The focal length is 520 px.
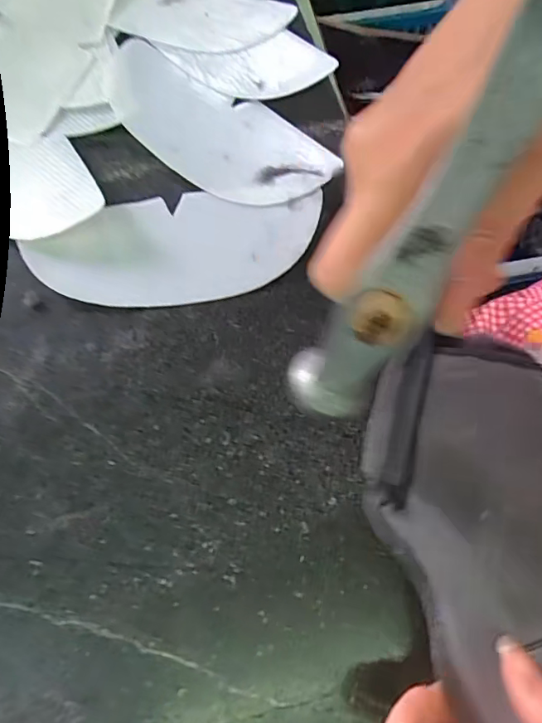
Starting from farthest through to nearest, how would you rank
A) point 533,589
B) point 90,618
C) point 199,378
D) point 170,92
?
1. point 170,92
2. point 199,378
3. point 90,618
4. point 533,589

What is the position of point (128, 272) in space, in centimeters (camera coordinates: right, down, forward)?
(-7.8, -4.9, 28.4)

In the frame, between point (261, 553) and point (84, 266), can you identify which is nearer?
point (261, 553)

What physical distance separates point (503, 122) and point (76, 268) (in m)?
0.226

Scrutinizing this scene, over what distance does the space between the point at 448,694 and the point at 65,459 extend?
189 mm

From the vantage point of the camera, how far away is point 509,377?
24.1 cm

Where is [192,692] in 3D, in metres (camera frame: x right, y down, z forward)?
(-0.032, 0.136, 0.212)

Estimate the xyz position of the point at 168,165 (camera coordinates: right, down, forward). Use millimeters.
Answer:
(-61, -117, 309)

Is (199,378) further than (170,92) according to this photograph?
No

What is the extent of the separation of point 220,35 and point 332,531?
0.319 metres

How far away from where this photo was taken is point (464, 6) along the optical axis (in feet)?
0.590

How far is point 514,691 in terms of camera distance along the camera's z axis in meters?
0.175

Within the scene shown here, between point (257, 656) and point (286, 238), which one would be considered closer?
point (257, 656)

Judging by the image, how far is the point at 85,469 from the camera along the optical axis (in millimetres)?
246

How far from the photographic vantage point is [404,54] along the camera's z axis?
596mm

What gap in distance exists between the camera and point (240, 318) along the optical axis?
27.5 cm

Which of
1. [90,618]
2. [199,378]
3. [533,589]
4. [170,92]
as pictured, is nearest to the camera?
[533,589]

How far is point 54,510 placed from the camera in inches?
9.40

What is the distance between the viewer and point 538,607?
0.648 ft

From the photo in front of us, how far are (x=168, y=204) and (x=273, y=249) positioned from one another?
69 millimetres

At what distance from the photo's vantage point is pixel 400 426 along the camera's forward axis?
23.5 cm

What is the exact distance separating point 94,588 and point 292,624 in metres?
0.088

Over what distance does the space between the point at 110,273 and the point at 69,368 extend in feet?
0.187
